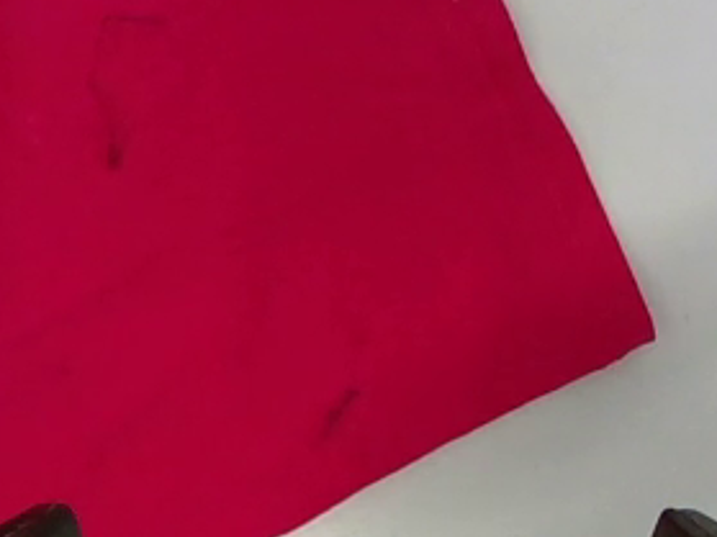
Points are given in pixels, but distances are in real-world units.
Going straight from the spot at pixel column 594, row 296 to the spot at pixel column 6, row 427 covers 20.8 centimetres.
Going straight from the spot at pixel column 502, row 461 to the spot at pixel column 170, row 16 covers 18.9 centimetres.
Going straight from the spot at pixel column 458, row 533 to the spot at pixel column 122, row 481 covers 11.8 centimetres.
